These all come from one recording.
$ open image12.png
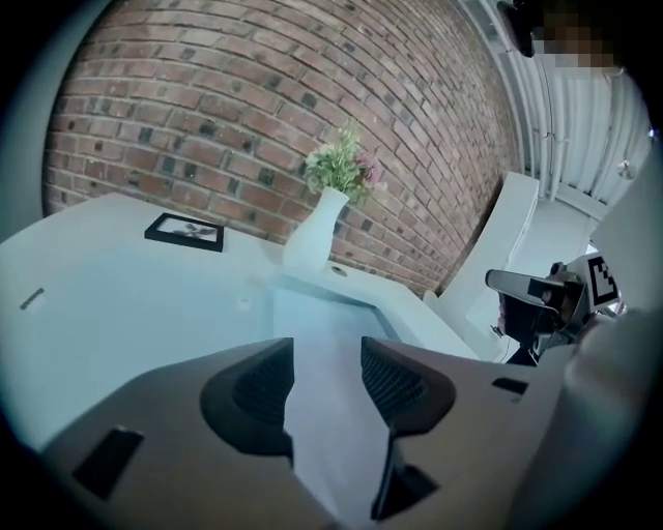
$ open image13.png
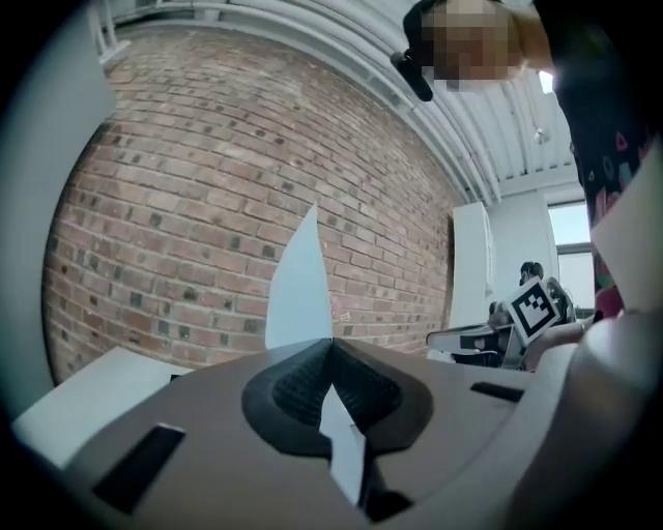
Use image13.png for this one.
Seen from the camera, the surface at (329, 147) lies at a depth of 62.0 centimeters.
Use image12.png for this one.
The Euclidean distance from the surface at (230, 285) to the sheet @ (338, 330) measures 18.5 centimeters.
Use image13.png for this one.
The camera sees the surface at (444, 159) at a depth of 136.2 centimeters.
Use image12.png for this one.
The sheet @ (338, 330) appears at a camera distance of 22.8 centimeters.
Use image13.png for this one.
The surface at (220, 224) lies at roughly 41.1 centimeters from the camera.
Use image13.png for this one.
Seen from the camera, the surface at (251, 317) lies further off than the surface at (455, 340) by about 26.6 centimeters.
